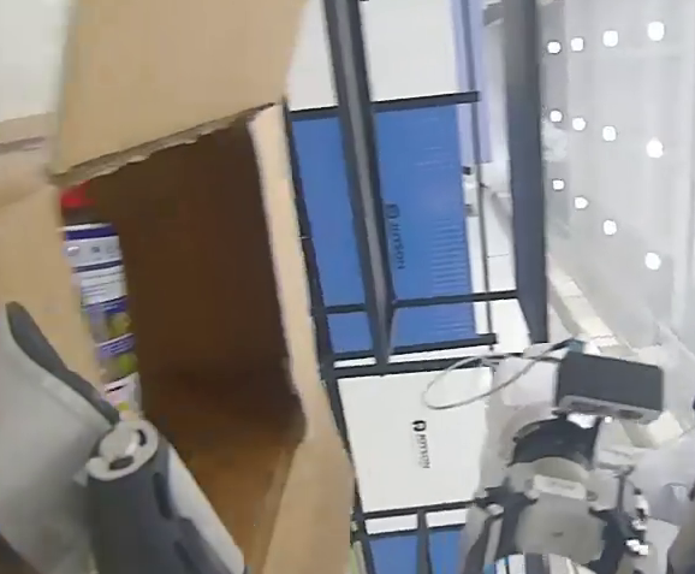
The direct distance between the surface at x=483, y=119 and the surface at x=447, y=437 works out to six feet.
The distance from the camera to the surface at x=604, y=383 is one foot.
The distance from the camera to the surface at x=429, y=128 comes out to ten feet.
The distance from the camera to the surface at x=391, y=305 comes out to five feet.
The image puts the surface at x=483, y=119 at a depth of ten feet.
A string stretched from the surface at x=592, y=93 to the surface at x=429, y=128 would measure sixteen feet.
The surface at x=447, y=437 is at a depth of twelve feet.
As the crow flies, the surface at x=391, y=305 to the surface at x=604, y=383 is four feet.
